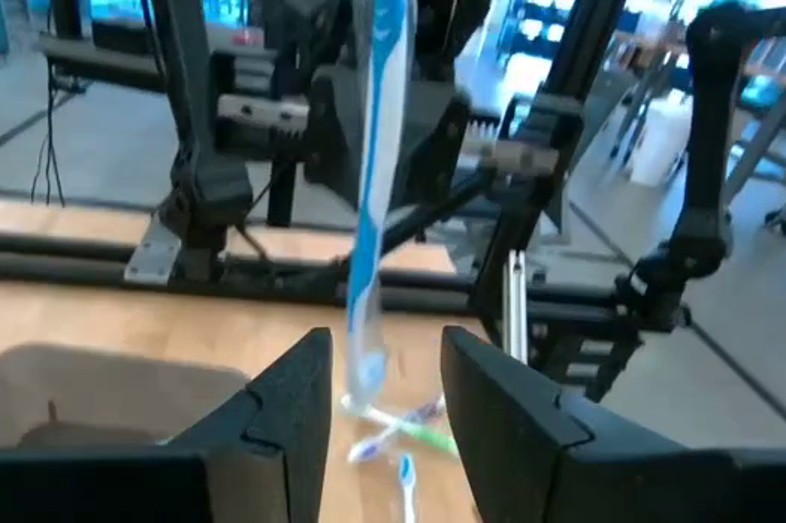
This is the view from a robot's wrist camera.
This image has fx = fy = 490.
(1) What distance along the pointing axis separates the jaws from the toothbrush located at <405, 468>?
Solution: The toothbrush located at <405, 468>: 232 mm.
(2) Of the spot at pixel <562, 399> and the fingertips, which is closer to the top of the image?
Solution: The fingertips are closer to the top edge than the spot at pixel <562, 399>.
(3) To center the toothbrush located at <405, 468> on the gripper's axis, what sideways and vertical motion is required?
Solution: Go 47 mm right and 255 mm down.
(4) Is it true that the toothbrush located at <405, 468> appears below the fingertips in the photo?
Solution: Yes.
